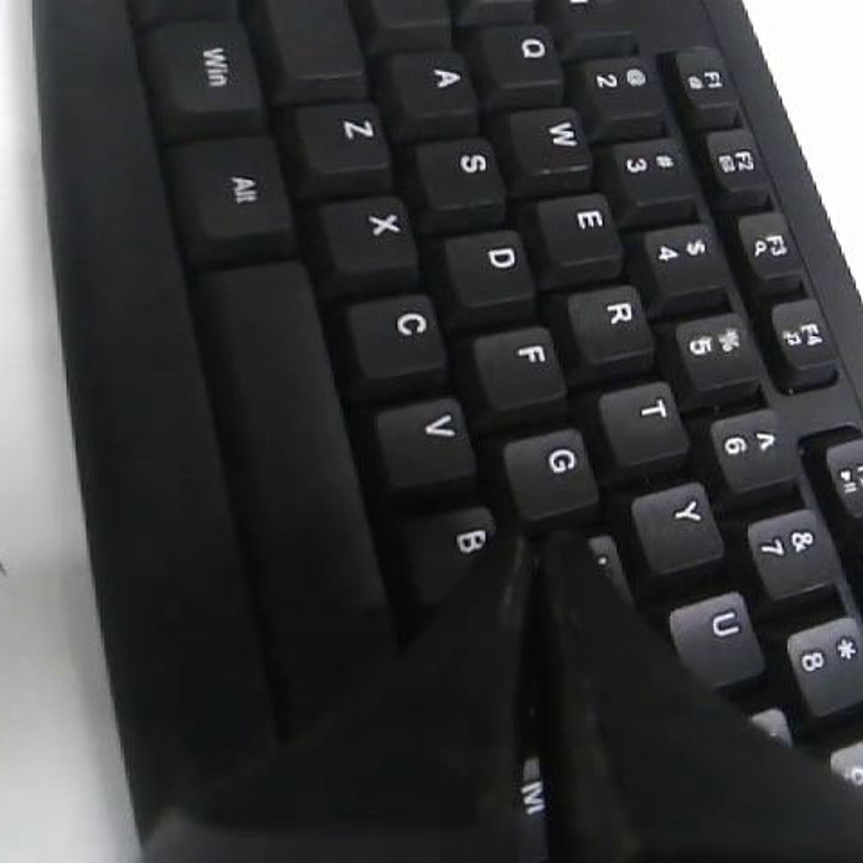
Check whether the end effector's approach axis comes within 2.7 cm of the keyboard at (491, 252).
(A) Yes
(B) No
(B)

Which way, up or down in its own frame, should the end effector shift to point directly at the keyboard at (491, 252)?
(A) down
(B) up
(B)

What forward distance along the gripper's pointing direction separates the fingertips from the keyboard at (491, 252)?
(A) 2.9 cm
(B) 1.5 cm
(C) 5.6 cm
(C)

